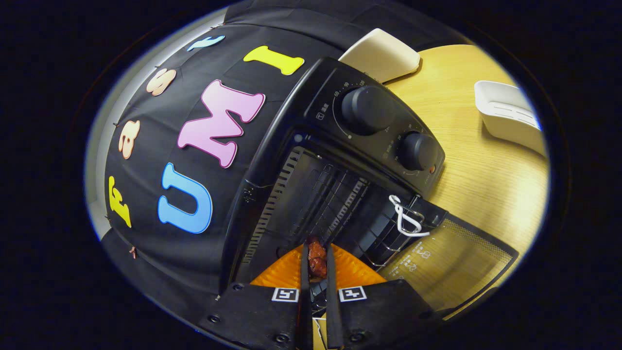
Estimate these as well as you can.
Which one is more distant from the lens: pixel (331, 103) or pixel (409, 99)? Answer: Pixel (409, 99).
Report the depth difference of pixel (228, 187) with respect to the toaster oven at (311, 146). Answer: 47.7 centimeters.
Pixel (251, 140) closer than pixel (275, 133)? Return a boolean. Answer: False
Let me check the distance from pixel (251, 140) to the toaster oven at (311, 146). Answer: 55.7 centimeters.
Estimate the camera's range to pixel (364, 155). Answer: 10.3 centimeters.
Would you say pixel (354, 262) lies more than 5 centimeters from where the camera is? Return a boolean. Answer: True
Distance from pixel (354, 262) to pixel (228, 187)? Answer: 60.9 centimeters.
